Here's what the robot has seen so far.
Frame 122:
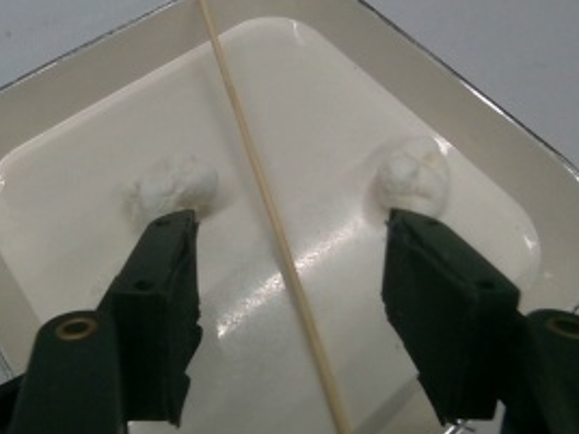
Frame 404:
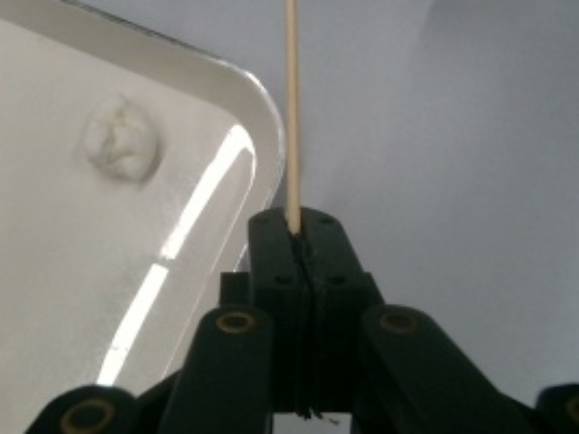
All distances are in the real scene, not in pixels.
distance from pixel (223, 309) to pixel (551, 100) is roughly 0.14 meters
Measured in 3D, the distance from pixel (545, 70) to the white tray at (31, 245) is 0.18 meters.
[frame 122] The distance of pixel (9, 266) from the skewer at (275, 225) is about 0.08 meters.
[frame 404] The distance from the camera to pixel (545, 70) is 0.16 meters.
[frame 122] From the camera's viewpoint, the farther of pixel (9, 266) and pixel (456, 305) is pixel (9, 266).
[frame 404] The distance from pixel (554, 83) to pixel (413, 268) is 0.08 meters.
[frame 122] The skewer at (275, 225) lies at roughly 0.14 meters from the camera.
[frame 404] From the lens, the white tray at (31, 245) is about 0.14 meters away.
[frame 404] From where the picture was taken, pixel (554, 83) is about 0.16 meters away.
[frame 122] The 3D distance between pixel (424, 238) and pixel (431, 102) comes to 0.09 meters.
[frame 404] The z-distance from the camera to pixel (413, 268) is 0.15 meters.
